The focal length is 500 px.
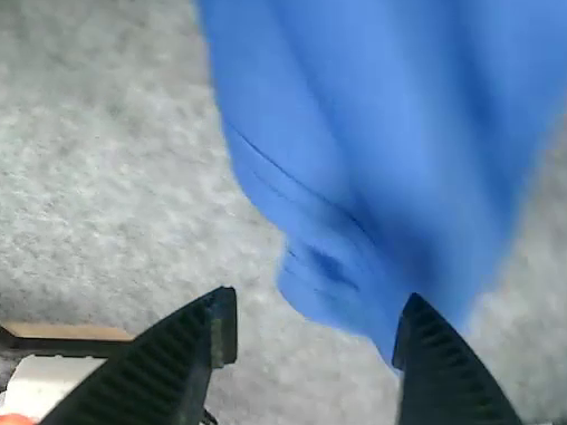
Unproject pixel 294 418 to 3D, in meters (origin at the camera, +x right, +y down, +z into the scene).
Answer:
(0.005, 0.102, 0.249)

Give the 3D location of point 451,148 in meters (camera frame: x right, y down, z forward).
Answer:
(0.051, -0.019, 0.156)

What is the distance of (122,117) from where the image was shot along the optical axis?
16.3cm

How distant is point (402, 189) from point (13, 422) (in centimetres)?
21.1

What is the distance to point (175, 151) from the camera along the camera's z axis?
168mm

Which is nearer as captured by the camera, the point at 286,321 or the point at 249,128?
the point at 249,128

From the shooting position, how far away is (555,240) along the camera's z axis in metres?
0.173

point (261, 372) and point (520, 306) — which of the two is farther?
point (261, 372)

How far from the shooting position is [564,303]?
0.188 m

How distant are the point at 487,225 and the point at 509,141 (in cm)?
3.0

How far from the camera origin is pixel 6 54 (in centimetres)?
15.4

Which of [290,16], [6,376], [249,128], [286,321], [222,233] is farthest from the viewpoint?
[6,376]

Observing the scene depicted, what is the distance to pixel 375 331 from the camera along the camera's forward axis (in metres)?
0.203

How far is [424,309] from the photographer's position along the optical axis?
4.72 inches

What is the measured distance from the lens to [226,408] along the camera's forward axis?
24.9 cm

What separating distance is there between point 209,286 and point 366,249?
66mm

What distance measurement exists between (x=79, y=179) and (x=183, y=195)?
38mm

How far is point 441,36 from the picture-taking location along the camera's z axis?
5.45 inches

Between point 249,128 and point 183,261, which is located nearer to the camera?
point 249,128

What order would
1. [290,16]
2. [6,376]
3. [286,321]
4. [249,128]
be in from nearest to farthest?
[290,16] → [249,128] → [286,321] → [6,376]

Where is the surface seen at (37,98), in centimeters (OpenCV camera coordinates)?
(-7.9, -3.7, 16.1)

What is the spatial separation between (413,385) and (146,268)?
133 mm
